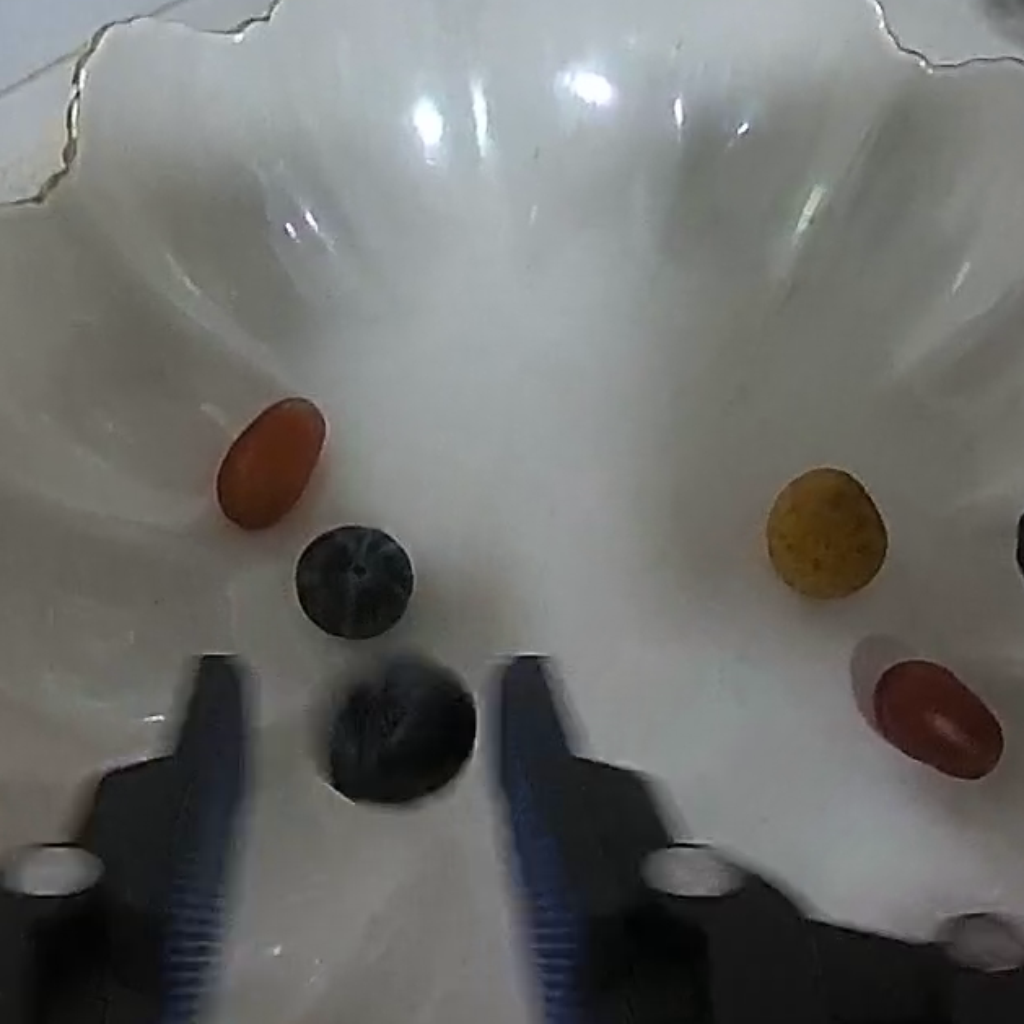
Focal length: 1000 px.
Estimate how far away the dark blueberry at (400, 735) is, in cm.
12.5
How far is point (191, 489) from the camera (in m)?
0.201
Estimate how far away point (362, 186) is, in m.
0.227
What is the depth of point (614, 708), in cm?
19.0
